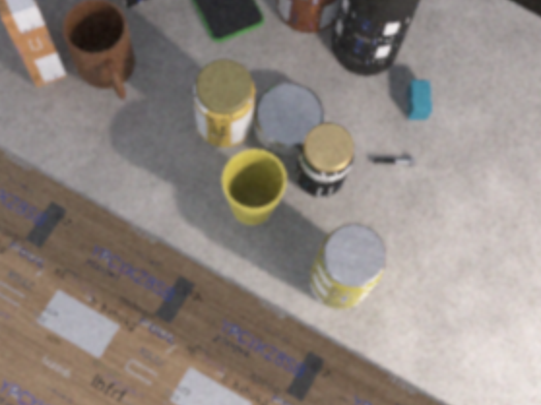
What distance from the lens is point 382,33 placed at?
1079 millimetres

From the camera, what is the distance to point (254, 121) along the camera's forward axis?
3.777 feet

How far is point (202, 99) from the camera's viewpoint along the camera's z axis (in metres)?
1.052

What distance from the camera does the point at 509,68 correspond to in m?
1.216

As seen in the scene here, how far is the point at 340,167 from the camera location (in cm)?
105.3

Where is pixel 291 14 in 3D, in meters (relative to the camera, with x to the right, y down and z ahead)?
(0.027, -0.234, 1.174)

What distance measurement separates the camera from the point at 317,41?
121.5 centimetres

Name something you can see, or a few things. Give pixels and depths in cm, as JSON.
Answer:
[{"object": "jar", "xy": [348, 266], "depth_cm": 99.0}]

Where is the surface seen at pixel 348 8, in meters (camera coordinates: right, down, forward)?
(0.089, -0.221, 1.072)

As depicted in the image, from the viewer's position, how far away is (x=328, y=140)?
1059 mm

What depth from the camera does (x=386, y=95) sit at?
3.936 ft
